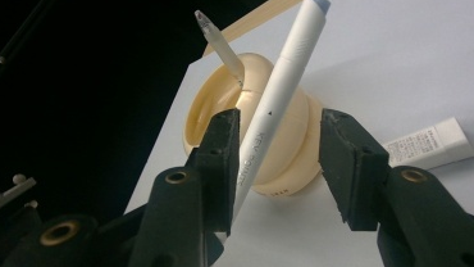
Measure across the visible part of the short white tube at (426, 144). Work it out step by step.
Real size ≈ 2.2 cm
Edges: (421, 130), (435, 166)
Size in the image = √((435 - 421)² + (166 - 130)²) = 39 px
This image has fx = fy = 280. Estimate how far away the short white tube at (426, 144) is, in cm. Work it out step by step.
Depth = focal length × real size / size in the image = 280 × 2.2 / 39 = 15.8 cm
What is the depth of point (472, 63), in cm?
18.5
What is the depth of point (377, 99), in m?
0.228
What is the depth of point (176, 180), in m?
0.062
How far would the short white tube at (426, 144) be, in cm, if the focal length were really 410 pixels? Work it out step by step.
Depth = focal length × real size / size in the image = 410 × 2.2 / 39 = 23.1 cm
